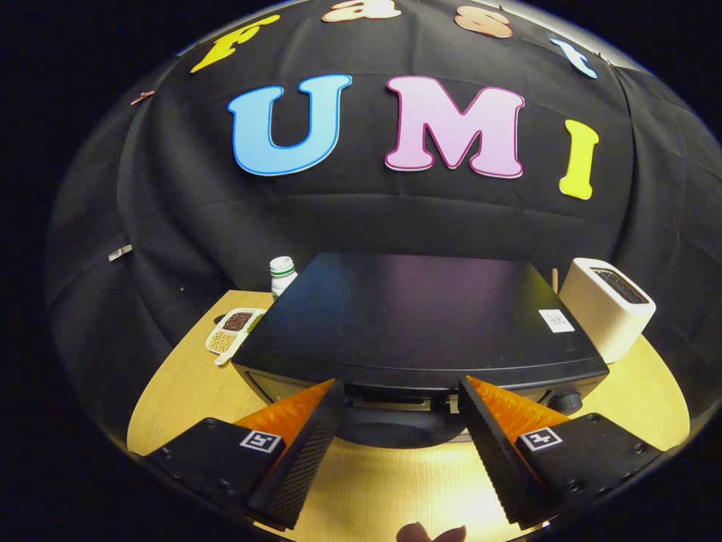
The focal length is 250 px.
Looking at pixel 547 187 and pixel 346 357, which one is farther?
pixel 547 187

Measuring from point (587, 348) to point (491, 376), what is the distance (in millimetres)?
104

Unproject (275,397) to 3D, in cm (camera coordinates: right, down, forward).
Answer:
(-8.5, 13.0, 19.1)

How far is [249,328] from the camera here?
44.8 cm

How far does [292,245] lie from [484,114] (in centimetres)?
65.9

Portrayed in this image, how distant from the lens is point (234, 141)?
1.722 ft

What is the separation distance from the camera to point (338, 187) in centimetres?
59.2

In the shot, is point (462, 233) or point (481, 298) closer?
point (481, 298)

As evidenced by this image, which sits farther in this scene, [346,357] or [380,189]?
[380,189]

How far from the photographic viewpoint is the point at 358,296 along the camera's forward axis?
0.24 metres

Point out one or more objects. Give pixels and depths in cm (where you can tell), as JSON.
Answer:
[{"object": "cream slot toaster", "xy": [605, 305], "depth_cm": 26.4}, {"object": "pale wooden table", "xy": [172, 391]}, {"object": "food", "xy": [238, 322], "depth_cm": 47.0}, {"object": "green band", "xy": [283, 274]}, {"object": "black box-shaped toaster oven", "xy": [414, 324], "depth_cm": 19.9}]

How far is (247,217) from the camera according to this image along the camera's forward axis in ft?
2.13

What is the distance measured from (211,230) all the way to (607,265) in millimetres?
1034

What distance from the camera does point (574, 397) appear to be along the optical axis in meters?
0.12

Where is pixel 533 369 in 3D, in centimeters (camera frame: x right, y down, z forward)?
(12.1, 8.3, 13.2)

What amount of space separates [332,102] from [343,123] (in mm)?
81

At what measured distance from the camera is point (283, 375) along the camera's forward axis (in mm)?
158

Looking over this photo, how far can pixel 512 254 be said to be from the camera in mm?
638
